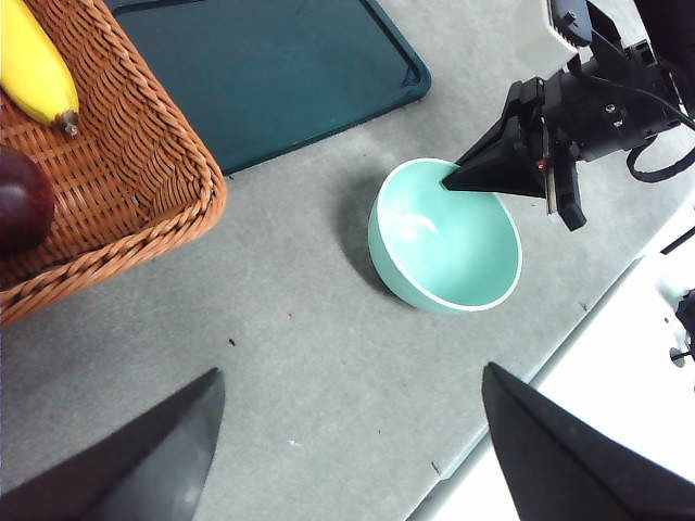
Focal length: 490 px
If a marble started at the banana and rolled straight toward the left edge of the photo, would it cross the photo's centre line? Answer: No
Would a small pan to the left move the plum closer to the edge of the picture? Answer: No
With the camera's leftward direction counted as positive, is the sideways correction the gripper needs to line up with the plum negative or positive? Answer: Positive
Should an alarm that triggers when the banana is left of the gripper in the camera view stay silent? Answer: No
